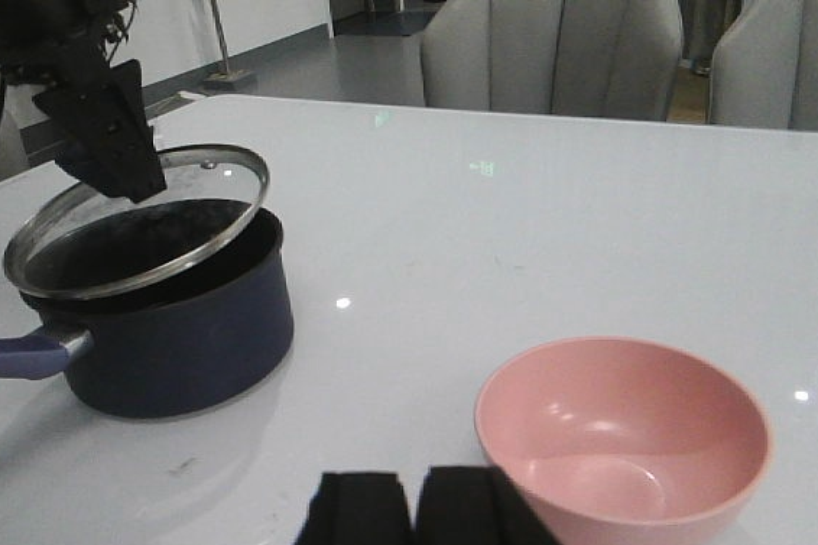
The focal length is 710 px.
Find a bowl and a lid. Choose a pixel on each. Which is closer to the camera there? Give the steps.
Bowl: pixel (633, 447), depth ≈ 38.5 cm
Lid: pixel (55, 253), depth ≈ 45.9 cm
Compare the depths: 38.5 < 45.9
Closer to the camera: bowl
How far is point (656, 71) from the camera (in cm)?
119.7
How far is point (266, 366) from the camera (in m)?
0.486
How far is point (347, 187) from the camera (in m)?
0.788
